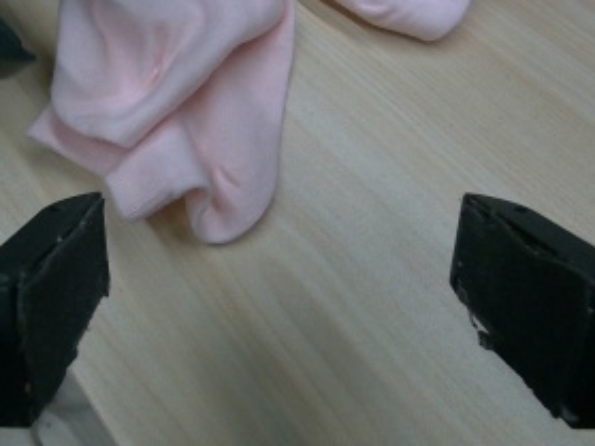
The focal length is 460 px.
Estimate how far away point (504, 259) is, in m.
0.081
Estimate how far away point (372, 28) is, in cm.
18.4
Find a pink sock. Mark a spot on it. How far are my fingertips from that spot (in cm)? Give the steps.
Where the fingertips would meet: pixel (276, 225), depth ≈ 11.2 cm
Pink sock: pixel (163, 114), depth ≈ 14.4 cm
Forward = object depth − fingertip depth = 14.4 − 11.2 = 3.2 cm
Right of the fingertips ≈ -3.3 cm
Down from the fingertips ≈ -3.2 cm
Distance = √(forward² + right² + down²) = √(3.2² + (-3.3)² + (-3.2)²) = 5.6 cm
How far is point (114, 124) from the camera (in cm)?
14.1
